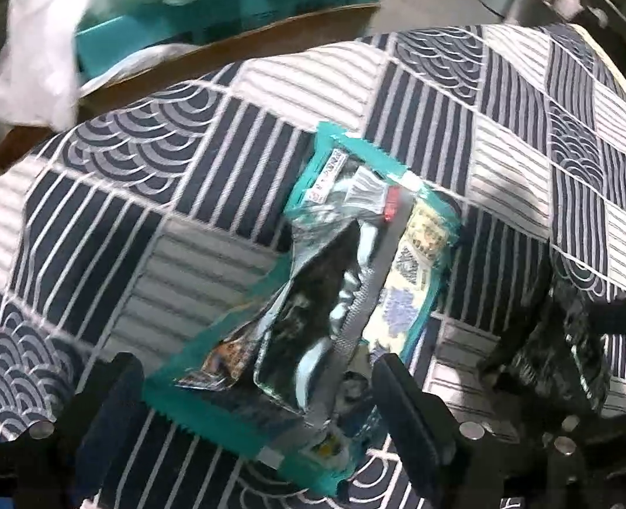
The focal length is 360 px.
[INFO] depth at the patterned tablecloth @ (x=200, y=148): 0.167m
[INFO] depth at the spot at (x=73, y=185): 0.147m
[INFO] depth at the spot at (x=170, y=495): 0.114m
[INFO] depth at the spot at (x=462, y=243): 0.191m
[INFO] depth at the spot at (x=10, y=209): 0.139m
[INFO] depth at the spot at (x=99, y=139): 0.155m
